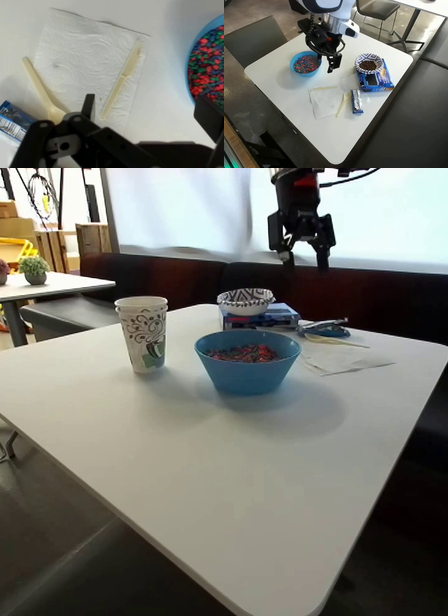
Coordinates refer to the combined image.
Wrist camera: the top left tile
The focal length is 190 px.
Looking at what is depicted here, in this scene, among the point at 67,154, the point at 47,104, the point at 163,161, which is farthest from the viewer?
the point at 47,104

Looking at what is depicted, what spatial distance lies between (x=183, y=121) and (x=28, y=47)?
0.976 feet

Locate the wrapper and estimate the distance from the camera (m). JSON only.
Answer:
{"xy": [13, 122], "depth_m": 0.299}

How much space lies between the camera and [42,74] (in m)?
0.315

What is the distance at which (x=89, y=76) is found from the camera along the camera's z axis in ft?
1.045

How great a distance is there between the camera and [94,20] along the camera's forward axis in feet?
1.037

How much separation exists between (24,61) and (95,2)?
15.6 cm

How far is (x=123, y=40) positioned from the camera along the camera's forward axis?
31.8 cm

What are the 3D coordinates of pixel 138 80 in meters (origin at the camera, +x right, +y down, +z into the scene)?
(0.047, -0.006, 0.323)

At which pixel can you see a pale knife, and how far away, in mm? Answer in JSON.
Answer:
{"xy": [120, 80], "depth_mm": 322}

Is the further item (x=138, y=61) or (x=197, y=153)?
(x=138, y=61)

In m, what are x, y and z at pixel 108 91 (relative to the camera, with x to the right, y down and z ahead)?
(-0.007, 0.013, 0.322)

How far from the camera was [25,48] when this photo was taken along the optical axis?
313 mm

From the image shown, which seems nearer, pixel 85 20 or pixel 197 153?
pixel 197 153

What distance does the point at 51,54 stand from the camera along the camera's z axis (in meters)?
0.313

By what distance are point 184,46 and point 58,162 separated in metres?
0.297

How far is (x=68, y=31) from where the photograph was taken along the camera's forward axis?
312mm

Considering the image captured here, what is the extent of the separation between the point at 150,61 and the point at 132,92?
62mm

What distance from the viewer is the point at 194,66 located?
29.3 cm
